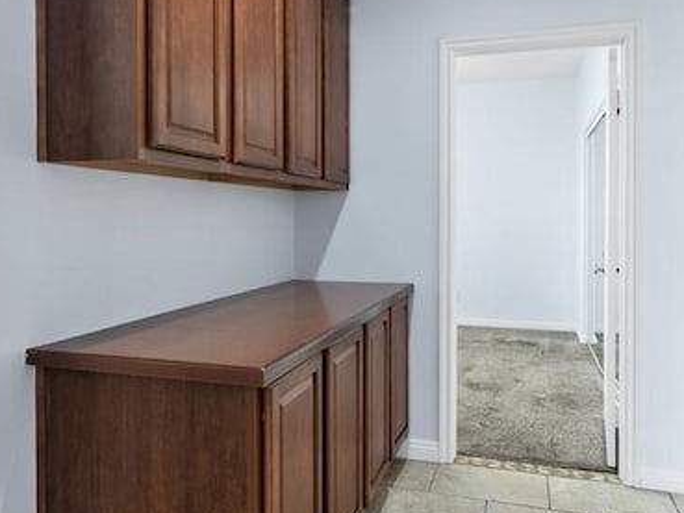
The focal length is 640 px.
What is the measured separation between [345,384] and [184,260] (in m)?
0.76

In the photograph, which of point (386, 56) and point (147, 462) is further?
point (386, 56)

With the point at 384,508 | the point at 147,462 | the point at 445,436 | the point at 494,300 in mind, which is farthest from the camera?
the point at 494,300

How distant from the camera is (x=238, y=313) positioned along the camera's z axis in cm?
224

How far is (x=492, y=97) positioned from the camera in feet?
23.5

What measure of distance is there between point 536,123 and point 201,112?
19.1 ft

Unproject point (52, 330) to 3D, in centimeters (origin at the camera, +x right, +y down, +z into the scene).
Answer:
(-77, 20, 167)

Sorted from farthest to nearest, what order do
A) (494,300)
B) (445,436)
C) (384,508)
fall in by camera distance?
(494,300) → (445,436) → (384,508)

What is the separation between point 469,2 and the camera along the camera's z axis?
3.17 m

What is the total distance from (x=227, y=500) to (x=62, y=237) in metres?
0.82

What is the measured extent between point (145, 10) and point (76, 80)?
0.25 meters

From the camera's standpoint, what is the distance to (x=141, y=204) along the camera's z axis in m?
2.11

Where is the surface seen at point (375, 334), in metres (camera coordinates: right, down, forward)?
(0.13, 0.31, 2.56)

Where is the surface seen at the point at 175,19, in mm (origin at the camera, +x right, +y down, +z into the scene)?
(-450, -638, 1699)

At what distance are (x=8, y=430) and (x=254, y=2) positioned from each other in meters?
1.56

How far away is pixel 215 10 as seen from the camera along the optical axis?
1930 millimetres

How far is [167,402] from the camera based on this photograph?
4.93 feet

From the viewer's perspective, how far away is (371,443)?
250 centimetres

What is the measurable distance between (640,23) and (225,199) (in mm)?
2019

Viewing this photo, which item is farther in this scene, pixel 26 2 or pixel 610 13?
pixel 610 13

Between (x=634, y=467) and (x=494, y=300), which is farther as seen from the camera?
(x=494, y=300)

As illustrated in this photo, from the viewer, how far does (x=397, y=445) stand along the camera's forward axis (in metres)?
3.06

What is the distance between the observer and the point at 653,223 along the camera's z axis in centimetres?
297
